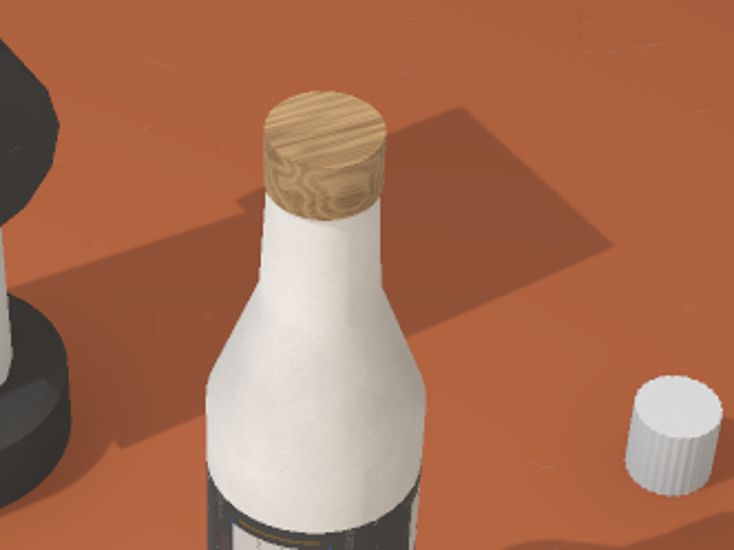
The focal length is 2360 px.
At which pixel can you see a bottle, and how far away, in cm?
(312, 467), 62.1 cm

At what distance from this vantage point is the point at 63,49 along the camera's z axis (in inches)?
38.63

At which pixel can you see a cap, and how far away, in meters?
[673, 436], 0.789 meters

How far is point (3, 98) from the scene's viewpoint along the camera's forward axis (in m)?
0.692

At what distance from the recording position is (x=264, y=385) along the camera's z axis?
617 millimetres

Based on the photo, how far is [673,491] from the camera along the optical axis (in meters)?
0.807

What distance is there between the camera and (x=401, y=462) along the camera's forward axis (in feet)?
2.084
